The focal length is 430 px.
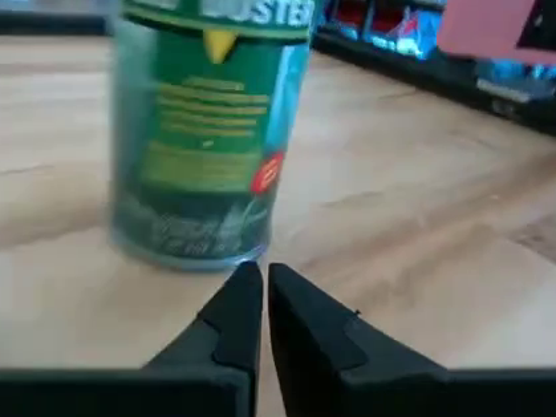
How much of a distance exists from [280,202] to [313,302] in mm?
139

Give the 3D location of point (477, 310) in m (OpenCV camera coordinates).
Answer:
(0.078, 0.040, 0.179)

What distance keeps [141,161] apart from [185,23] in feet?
0.149

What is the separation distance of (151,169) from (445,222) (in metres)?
0.166

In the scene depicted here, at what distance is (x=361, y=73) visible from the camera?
53.9cm

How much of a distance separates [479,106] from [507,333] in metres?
0.363

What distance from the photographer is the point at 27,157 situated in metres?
0.204

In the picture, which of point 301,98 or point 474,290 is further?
point 301,98

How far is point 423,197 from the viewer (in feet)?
0.861

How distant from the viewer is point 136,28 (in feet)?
0.379

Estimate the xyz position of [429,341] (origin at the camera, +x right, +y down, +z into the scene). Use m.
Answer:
(0.052, 0.047, 0.157)

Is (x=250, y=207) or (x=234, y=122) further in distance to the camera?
(x=250, y=207)

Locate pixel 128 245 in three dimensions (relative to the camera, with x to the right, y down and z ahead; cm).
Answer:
(-5.6, 1.4, 15.5)

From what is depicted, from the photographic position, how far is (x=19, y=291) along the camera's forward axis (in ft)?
0.427

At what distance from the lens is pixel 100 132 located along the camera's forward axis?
0.811ft

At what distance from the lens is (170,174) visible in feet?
0.446

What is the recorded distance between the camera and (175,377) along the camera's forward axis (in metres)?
0.034

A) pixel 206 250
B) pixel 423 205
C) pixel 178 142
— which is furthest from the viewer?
pixel 423 205

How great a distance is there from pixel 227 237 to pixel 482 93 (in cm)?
39.9

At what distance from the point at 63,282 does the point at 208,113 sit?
76 millimetres

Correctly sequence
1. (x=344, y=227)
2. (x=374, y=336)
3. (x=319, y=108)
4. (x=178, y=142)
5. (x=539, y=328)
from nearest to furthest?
1. (x=374, y=336)
2. (x=178, y=142)
3. (x=539, y=328)
4. (x=344, y=227)
5. (x=319, y=108)

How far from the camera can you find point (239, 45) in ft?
0.389

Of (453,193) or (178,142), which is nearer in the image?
(178,142)
